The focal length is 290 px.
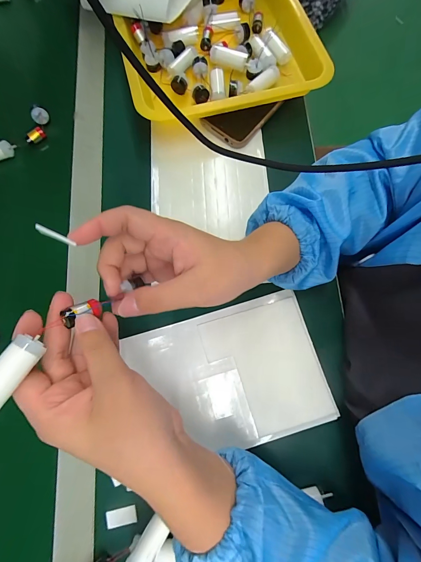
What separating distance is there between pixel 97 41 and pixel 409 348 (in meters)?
0.58

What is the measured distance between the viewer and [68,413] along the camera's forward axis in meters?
0.19

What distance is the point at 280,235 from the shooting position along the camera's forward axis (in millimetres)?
277

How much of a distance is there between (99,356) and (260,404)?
0.651 feet

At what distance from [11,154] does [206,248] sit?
357mm

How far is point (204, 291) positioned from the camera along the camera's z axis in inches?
9.10

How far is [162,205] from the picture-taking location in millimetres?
375

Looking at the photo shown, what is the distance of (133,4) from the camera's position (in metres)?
0.38

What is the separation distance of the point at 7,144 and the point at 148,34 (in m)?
0.26

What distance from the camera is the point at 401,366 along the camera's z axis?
0.773ft

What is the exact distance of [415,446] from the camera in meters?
0.20

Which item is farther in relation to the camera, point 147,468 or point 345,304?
point 345,304

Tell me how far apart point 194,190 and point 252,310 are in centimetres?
17.5

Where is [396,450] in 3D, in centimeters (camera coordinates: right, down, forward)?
(14.0, 12.8, 21.5)

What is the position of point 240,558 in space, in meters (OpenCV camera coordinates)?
(0.019, 0.178, 0.183)

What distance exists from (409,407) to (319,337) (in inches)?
5.33

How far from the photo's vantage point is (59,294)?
0.22m

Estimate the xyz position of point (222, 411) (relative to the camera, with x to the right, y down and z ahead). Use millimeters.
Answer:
(13, 144, 314)

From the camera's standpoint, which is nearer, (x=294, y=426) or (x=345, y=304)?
(x=294, y=426)

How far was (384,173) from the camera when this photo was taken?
294 millimetres

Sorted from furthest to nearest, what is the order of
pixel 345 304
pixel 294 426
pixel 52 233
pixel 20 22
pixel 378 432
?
pixel 20 22
pixel 345 304
pixel 294 426
pixel 378 432
pixel 52 233

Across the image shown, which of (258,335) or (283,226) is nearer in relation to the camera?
(283,226)

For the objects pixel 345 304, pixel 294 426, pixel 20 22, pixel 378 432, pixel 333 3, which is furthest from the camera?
pixel 333 3
